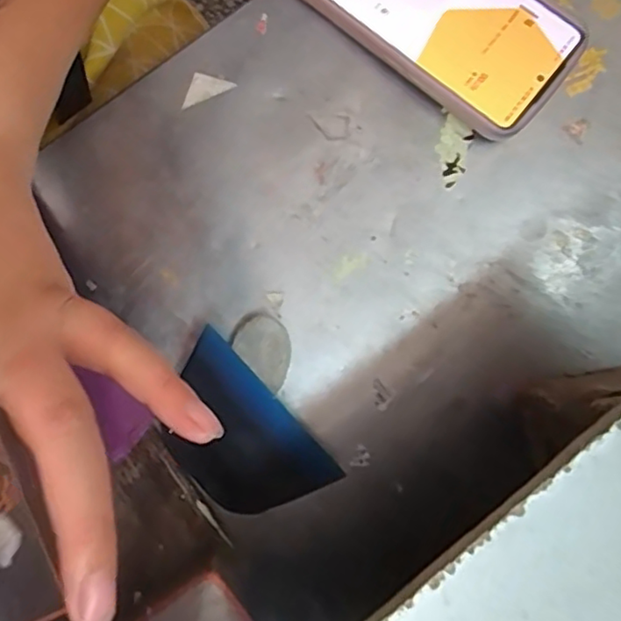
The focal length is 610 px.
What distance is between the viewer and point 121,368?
0.197m

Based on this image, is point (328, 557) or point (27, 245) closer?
point (27, 245)

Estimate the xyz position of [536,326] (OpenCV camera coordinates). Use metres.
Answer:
(0.114, 0.006, 0.325)

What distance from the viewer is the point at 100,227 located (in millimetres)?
309

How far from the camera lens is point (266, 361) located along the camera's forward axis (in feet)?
1.001

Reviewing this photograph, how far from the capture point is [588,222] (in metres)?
0.328

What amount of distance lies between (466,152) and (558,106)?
0.056 m

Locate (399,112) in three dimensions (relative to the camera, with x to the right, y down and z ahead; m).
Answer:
(0.048, -0.106, 0.320)

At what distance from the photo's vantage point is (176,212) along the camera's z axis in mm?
310

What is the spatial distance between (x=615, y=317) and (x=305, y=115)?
0.619ft

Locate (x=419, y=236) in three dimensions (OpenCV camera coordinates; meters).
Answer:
(0.056, -0.040, 0.320)

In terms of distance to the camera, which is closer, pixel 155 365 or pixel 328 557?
pixel 155 365

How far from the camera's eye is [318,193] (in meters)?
0.315

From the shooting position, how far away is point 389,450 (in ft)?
1.037

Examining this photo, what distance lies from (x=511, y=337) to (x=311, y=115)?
0.153 m

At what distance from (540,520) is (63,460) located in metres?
0.139

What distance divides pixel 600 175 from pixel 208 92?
0.213 m

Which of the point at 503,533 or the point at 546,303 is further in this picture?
the point at 546,303

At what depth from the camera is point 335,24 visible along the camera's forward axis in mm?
313

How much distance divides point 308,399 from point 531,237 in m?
0.143

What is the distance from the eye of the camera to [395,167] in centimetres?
31.9
